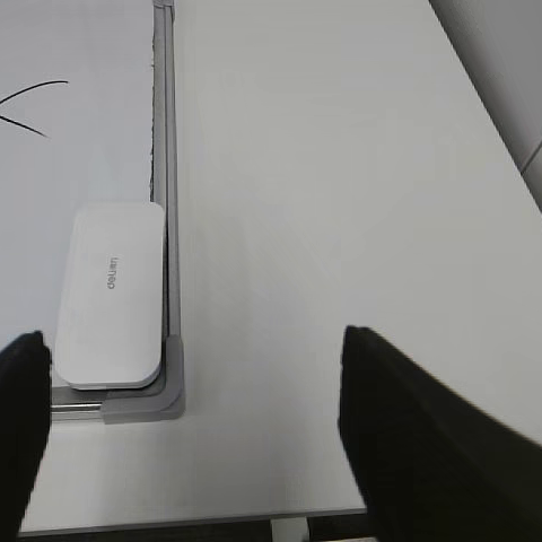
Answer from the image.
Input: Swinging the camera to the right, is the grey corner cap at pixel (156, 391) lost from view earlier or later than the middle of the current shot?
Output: earlier
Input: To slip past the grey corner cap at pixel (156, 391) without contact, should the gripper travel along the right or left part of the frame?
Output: right
